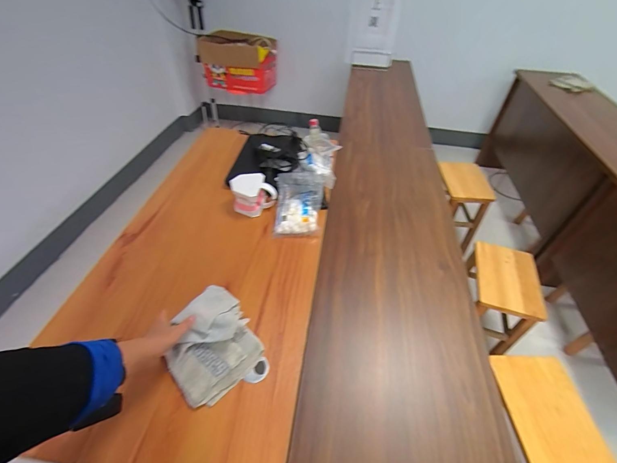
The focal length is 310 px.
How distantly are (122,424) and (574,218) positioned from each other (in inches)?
71.53

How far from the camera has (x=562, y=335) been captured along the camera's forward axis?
151.4 centimetres

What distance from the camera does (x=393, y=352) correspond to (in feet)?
2.177

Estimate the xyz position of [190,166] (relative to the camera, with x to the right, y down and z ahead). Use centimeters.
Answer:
(-42.9, -23.5, 112.0)

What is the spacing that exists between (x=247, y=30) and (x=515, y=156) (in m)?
2.036

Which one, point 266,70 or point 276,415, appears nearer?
point 276,415

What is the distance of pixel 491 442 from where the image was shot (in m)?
0.551

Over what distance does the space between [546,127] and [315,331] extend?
1.791 m

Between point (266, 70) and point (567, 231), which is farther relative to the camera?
point (266, 70)

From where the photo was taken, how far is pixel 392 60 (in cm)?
183.3

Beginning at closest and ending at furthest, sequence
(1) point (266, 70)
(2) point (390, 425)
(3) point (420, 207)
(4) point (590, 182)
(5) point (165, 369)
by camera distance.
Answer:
(2) point (390, 425) < (5) point (165, 369) < (3) point (420, 207) < (4) point (590, 182) < (1) point (266, 70)

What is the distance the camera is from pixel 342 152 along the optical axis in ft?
3.950

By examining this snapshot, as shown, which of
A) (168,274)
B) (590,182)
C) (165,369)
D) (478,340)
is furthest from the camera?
(590,182)

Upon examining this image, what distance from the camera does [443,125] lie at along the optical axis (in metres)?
2.352

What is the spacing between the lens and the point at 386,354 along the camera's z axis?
66.2cm

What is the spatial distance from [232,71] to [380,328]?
2.146 meters

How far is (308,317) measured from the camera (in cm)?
73.0

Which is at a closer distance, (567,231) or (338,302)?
(338,302)

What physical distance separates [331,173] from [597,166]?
1.209m

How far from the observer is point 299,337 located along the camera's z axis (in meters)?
0.695

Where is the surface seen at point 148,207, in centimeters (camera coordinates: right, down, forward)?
(-50.9, -7.8, 98.0)

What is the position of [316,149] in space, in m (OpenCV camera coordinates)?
(0.029, -0.296, 1.111)

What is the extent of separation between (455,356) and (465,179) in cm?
122.4
